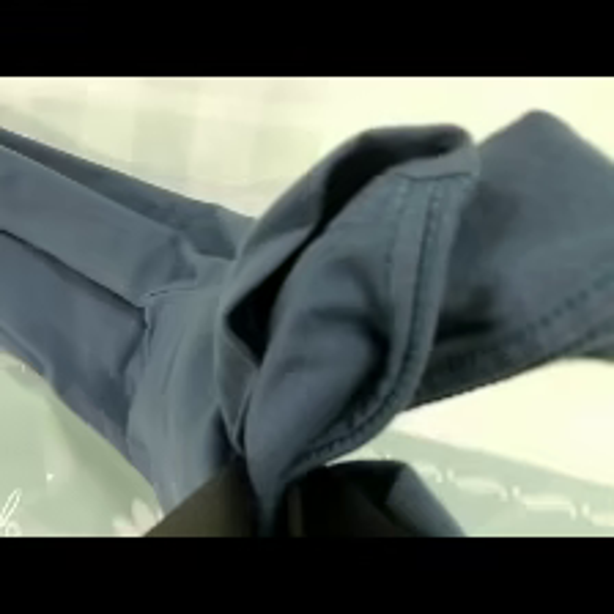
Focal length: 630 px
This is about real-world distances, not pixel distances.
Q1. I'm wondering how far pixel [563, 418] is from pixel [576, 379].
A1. Roughly 2.2 cm in a straight line.

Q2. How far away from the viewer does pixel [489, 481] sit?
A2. The camera is 35.1 cm from pixel [489, 481].

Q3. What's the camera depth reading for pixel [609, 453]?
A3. Looks like 33.0 cm.

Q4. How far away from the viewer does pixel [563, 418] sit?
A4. Looks like 33.4 cm.

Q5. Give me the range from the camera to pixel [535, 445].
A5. It's roughly 34.0 cm from the lens.

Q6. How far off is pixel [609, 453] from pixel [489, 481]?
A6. approx 6.2 cm

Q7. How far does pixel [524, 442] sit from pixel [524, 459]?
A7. 0.9 cm or so.

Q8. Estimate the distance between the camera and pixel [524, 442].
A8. Close to 34.2 cm.

